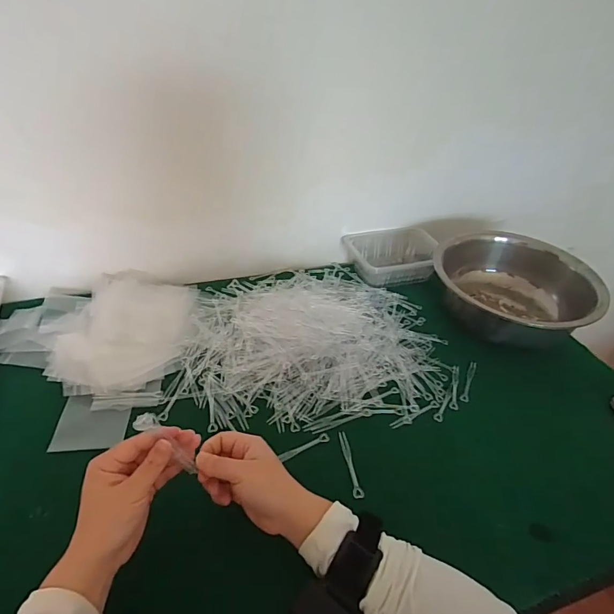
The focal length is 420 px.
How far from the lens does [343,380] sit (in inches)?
23.02

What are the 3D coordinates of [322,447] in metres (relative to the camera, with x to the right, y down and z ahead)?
(0.019, 0.173, 0.513)

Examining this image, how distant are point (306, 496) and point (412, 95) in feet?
2.524

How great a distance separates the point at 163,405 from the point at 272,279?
325 mm

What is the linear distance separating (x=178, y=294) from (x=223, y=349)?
148mm

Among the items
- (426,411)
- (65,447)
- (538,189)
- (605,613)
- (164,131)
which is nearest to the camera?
(65,447)

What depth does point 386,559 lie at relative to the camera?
359 mm

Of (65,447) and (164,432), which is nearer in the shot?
(164,432)

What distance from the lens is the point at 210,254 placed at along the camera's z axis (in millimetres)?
789

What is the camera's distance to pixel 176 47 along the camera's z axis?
0.638 meters

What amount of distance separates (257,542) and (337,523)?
14.1 centimetres

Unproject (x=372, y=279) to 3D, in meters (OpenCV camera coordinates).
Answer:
(0.119, -0.049, 0.761)

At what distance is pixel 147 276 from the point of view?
2.385 ft

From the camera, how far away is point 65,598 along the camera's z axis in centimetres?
31.7

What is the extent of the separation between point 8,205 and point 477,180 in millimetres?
898

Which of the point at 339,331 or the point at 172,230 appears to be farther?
the point at 172,230

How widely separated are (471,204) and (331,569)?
2.674 feet

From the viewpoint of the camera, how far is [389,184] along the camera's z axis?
2.919 ft

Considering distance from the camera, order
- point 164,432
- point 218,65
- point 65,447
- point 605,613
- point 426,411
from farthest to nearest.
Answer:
point 605,613 → point 218,65 → point 426,411 → point 65,447 → point 164,432

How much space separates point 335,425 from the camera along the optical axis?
1.752ft

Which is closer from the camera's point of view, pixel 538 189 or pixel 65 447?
pixel 65 447

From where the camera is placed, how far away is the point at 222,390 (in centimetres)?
56.4

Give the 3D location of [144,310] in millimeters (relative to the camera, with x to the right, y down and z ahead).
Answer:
(-250, 5, 642)
